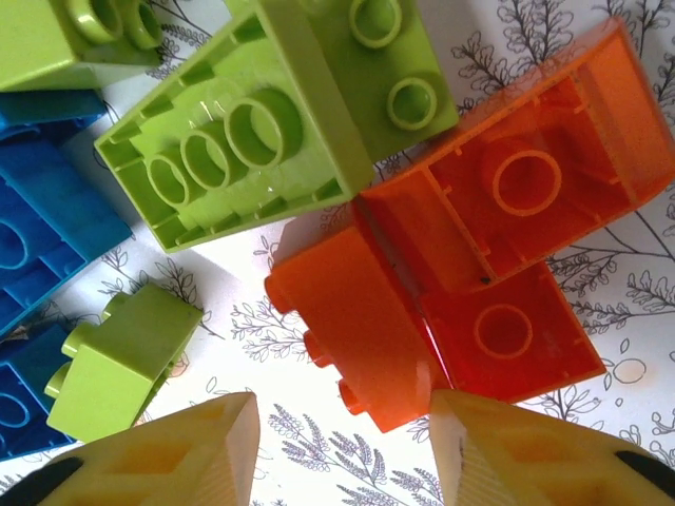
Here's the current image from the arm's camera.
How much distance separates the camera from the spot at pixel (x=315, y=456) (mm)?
around 145 millimetres
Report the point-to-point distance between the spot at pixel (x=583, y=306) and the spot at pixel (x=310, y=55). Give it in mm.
around 99 millimetres
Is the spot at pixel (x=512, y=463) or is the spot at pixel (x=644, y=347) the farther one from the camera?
the spot at pixel (x=644, y=347)
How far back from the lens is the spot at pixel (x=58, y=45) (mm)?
around 69 millimetres
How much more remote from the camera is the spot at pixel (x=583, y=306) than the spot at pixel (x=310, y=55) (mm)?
around 52 millimetres
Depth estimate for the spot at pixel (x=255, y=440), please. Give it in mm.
around 91 millimetres
